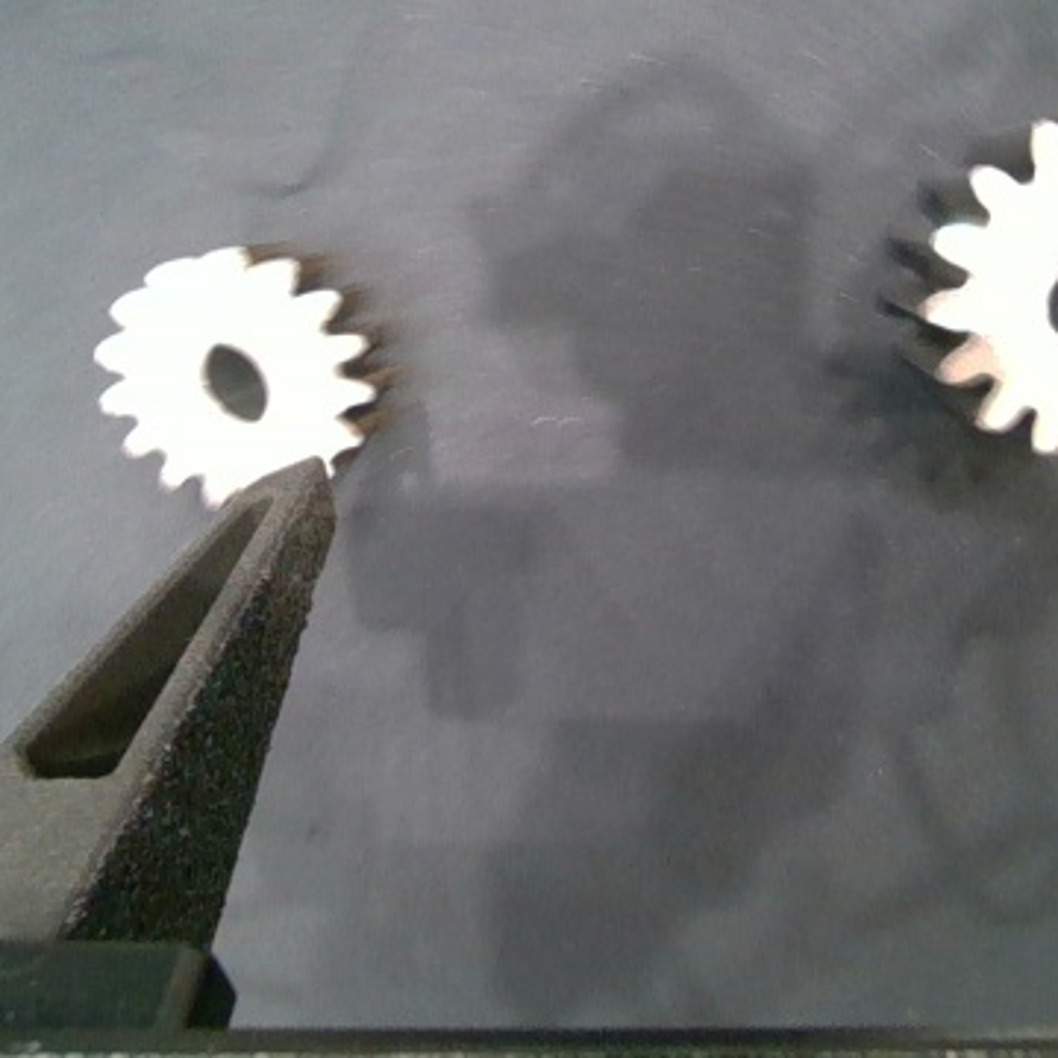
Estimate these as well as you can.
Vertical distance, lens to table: 17.5 cm
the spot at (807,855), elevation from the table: 0.0 cm
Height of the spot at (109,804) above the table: 11.5 cm
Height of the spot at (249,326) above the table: 2.4 cm
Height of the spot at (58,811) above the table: 11.6 cm
